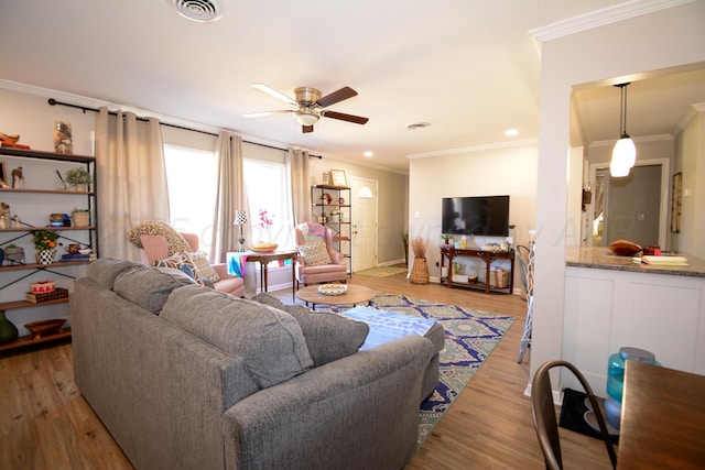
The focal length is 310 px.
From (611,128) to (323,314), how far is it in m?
5.06

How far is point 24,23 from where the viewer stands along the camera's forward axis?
2.08 m

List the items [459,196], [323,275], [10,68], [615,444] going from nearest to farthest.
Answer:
[615,444]
[10,68]
[323,275]
[459,196]

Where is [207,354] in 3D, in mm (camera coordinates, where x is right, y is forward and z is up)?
(-477, 1007, -396)

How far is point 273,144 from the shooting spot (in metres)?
5.32

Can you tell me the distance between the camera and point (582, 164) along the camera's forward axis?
4.15 metres

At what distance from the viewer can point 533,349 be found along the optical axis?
225 centimetres

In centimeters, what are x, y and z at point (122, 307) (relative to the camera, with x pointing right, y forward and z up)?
(-115, 153, -36)

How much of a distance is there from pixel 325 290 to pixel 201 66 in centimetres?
239

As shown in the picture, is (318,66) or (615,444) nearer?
(615,444)

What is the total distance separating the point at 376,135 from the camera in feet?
15.9

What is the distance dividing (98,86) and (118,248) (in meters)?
1.73

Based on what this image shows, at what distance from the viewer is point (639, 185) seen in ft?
20.3

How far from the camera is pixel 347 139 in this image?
16.6 ft

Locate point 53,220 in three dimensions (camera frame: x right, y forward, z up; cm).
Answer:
(-307, 314, 15)

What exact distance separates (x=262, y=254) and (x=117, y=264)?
95.3 inches

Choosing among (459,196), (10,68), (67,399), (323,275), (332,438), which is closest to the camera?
(332,438)

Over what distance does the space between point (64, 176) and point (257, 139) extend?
254 centimetres

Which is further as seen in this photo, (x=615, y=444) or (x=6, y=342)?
(x=6, y=342)

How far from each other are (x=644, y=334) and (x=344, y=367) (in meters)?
2.14

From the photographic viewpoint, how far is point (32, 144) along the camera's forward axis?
313 centimetres

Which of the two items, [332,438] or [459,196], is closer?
[332,438]

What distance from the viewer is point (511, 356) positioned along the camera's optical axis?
2879 mm
